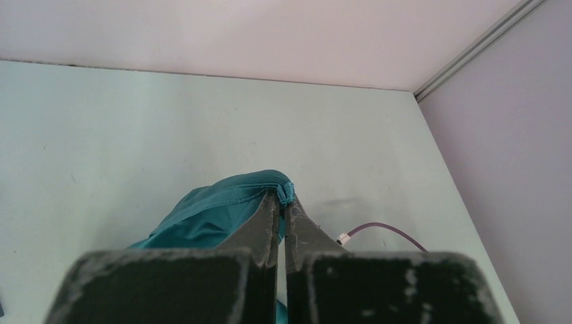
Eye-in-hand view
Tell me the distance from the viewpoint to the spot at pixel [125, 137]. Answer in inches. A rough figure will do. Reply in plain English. The depth of the spot at pixel [125, 137] is 21 inches.
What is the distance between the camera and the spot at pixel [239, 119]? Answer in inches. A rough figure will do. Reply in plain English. From where the picture was taken, the spot at pixel [239, 119] is about 25 inches away.
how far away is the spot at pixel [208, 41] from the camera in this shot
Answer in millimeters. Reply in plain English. The spot at pixel [208, 41] sits 584 millimeters from the camera.
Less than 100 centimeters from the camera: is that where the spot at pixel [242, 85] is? Yep.
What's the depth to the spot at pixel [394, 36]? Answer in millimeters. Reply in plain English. In camera coordinates, the spot at pixel [394, 36] has a depth of 691 millimeters.
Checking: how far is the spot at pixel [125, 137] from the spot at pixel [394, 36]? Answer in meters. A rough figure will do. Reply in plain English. A straight line from the spot at pixel [125, 137] to the spot at pixel [394, 36] would be 0.63 meters long.
